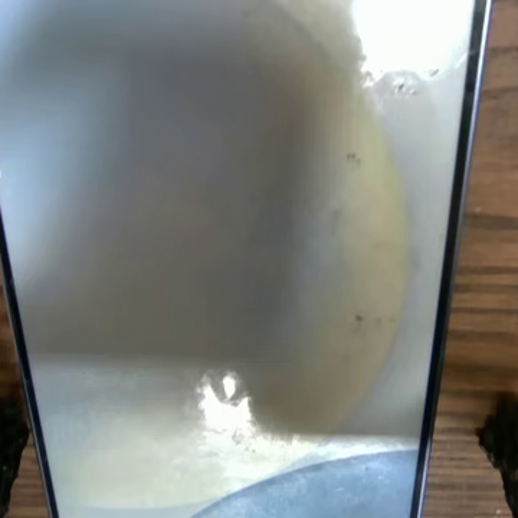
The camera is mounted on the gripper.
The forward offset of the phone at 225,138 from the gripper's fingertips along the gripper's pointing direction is 0.6 cm.
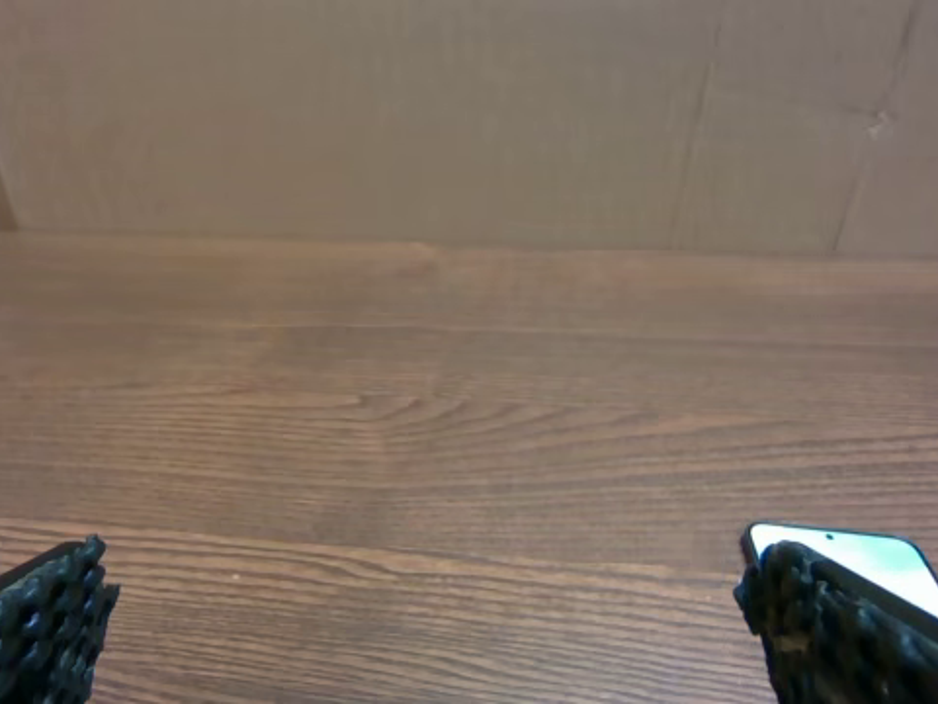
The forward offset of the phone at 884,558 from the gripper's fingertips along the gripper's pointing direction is 14.5 cm.
